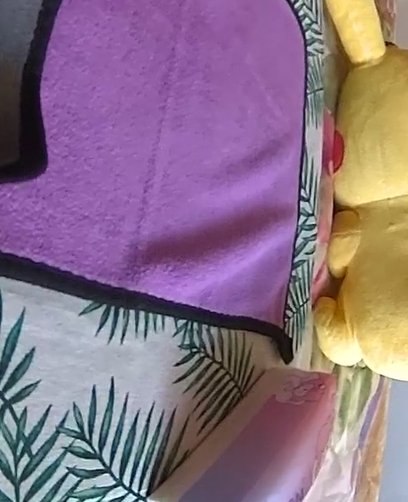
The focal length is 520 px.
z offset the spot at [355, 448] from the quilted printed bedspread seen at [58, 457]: 441 mm.
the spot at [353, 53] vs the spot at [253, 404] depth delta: 197 mm.
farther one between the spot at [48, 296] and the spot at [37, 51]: The spot at [48, 296].
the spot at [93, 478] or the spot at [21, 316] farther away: The spot at [93, 478].
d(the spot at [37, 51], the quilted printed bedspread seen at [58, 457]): 167 mm.
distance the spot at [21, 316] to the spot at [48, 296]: 15 mm.
